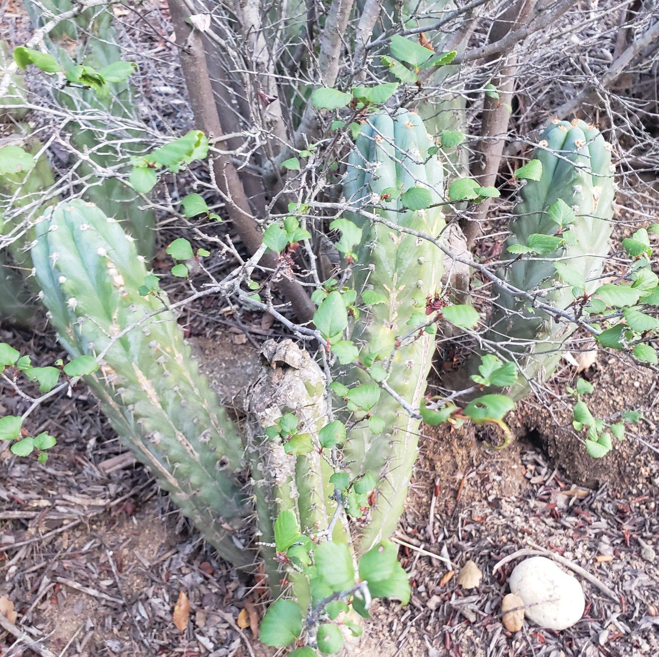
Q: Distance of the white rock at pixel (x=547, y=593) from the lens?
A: 701 mm.
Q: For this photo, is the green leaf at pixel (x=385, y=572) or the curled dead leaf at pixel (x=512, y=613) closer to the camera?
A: The green leaf is closest.
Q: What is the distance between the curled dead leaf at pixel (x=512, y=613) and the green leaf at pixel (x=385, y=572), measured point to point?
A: Looks like 331 mm.
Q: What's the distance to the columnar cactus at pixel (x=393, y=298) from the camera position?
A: Its depth is about 692 mm.
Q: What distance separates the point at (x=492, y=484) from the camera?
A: It's roughly 816 mm from the lens.
